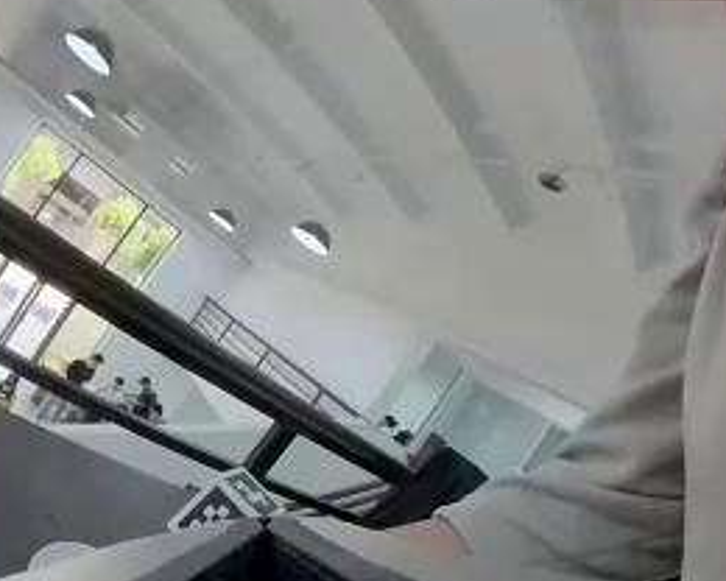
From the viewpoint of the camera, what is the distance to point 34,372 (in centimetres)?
57.7

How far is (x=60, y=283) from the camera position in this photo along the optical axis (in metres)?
0.557

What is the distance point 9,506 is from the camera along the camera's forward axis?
33.4 cm

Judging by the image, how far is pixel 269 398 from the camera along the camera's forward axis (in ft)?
2.699

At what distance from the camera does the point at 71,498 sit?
435 millimetres

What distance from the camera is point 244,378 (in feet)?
2.555

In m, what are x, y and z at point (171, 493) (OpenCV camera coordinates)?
(-0.332, 0.367, 0.653)

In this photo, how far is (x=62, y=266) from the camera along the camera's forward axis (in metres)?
0.552

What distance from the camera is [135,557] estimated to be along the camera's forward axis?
0.228 ft

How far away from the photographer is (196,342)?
0.711 meters
